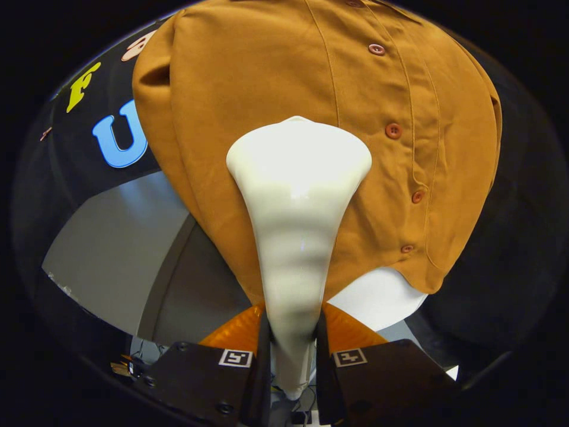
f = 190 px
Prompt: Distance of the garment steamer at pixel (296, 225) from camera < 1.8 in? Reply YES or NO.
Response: NO

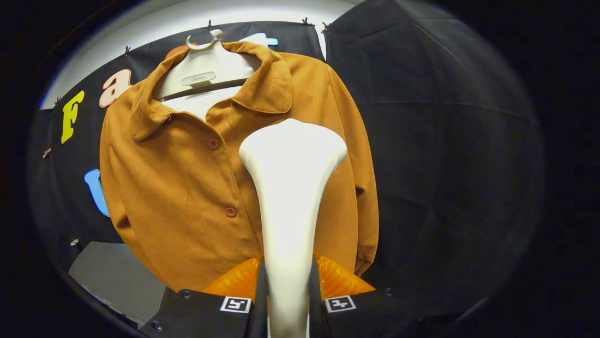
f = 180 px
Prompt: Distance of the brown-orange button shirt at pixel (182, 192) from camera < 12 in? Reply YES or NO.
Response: YES

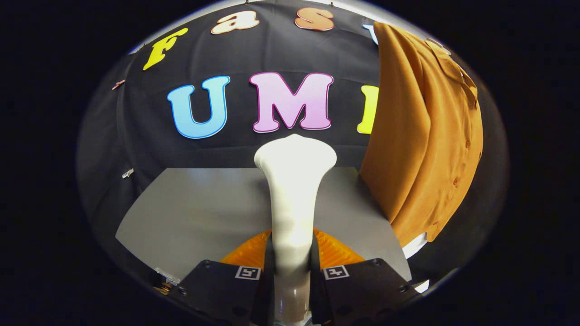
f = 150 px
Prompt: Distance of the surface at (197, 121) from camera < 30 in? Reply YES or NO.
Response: YES

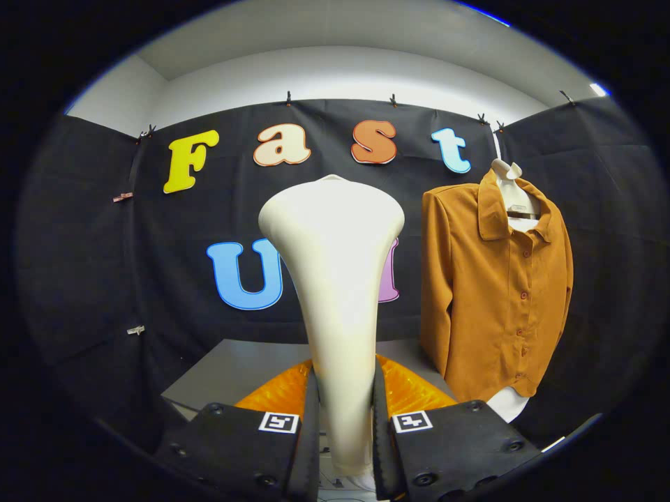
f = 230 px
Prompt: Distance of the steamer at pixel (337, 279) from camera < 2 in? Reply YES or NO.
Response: NO

